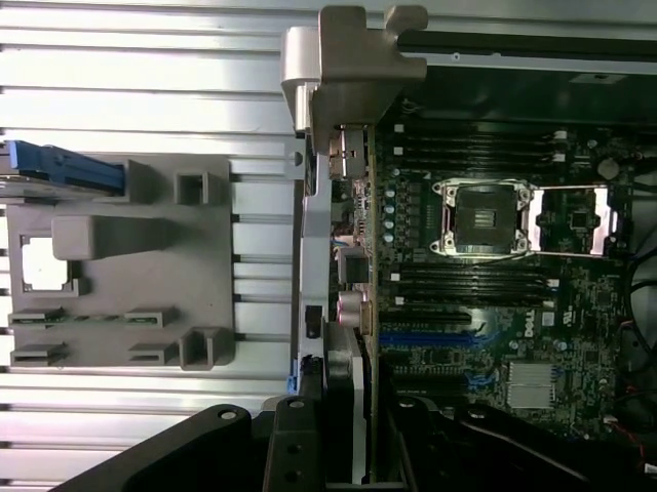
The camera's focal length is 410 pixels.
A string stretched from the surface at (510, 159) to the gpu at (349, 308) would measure 11.9 inches.
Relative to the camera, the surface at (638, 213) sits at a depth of 15.2 inches.
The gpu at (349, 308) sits 5.6 inches from the camera.
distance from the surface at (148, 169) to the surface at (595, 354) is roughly 18.5 inches
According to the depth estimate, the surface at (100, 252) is 10.3 inches from the camera.
